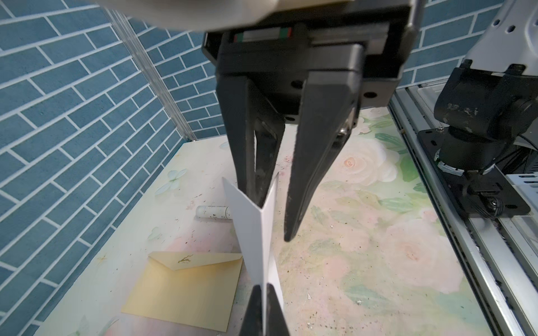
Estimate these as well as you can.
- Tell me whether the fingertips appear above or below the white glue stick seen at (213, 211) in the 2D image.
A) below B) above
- A
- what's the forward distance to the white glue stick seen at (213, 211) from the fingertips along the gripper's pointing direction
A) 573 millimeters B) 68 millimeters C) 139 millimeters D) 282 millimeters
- D
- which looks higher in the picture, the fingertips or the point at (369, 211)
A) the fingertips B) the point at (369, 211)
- B
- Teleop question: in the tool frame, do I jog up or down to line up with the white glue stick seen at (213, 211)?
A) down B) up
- A
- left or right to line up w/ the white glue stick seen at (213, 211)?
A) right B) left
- B
